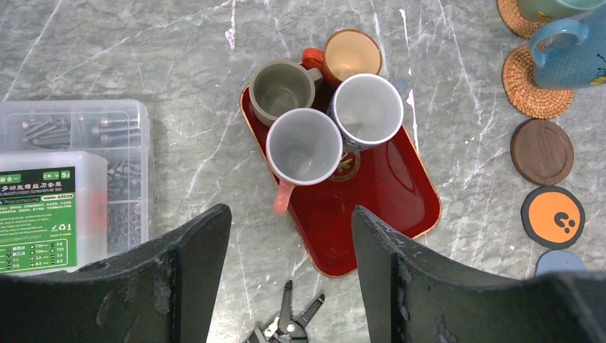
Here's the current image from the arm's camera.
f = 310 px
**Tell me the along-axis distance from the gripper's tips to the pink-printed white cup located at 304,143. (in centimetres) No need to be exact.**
16 cm

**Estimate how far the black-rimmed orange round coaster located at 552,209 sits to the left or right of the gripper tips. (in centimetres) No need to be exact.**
33 cm right

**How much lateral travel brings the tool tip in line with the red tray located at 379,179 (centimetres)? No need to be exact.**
10 cm right

